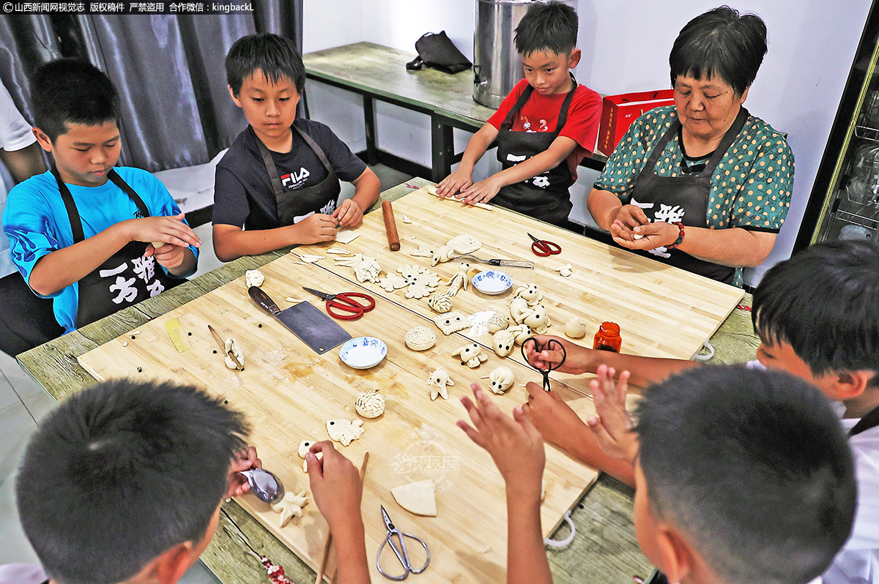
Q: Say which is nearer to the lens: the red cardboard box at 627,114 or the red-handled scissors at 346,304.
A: red-handled scissors
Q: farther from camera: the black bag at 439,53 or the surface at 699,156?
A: black bag at 439,53
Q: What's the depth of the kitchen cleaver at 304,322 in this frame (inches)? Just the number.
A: 57.8
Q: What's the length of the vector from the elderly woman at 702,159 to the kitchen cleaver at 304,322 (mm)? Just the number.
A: 1065
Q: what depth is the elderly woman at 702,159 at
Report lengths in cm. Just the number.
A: 168.3
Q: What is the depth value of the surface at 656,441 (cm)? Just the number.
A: 89.8
